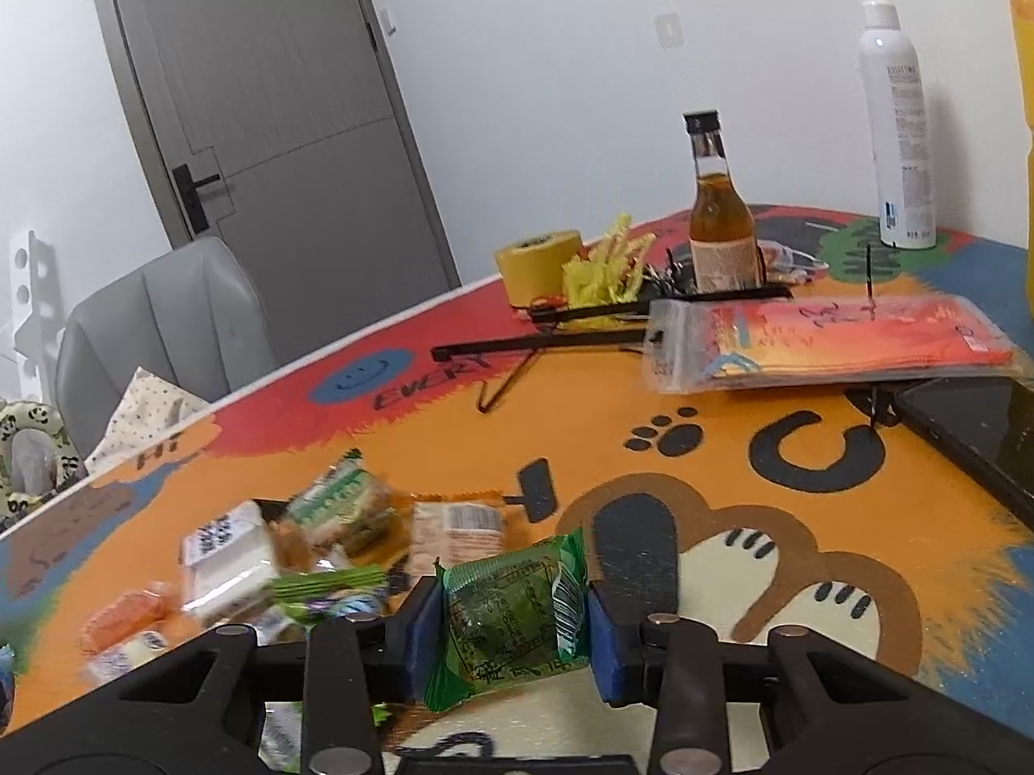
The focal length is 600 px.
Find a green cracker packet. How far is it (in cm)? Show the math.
Location: (515, 607)
Endpoints: (488, 558), (520, 684)
Size in pixels = √((520 − 488)² + (684 − 558)²) = 130 px
Actual size ≈ 3.0 cm
Depth = focal length × actual size ÷ size in pixels = 600 × 3.0 ÷ 130 = 13.8 cm
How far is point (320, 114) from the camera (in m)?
1.67
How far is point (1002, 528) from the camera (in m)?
0.18
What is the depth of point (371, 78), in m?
1.69
